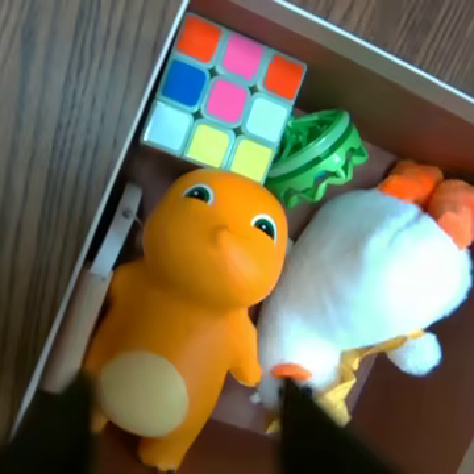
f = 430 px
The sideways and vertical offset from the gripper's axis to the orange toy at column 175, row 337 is 0.004 m to the left and 0.040 m down.
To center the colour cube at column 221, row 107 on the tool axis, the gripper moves 0.015 m to the right and 0.042 m up.
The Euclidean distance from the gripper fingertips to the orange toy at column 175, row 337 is 0.078 m.
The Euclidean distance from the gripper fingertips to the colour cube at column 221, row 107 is 0.127 m.
